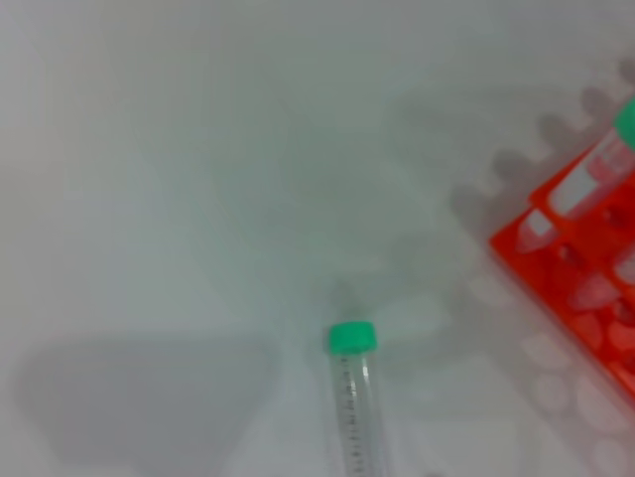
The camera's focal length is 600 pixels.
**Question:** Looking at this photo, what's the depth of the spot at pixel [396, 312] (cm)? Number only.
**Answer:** 28.9

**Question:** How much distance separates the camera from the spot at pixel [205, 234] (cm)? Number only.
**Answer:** 29.3

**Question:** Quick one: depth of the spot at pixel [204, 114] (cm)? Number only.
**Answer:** 32.0

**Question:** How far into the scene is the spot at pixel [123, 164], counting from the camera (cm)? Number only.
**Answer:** 30.3

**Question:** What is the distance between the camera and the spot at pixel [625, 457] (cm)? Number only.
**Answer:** 27.4

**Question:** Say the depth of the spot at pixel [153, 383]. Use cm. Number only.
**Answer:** 26.3

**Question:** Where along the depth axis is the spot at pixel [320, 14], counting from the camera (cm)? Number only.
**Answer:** 35.6

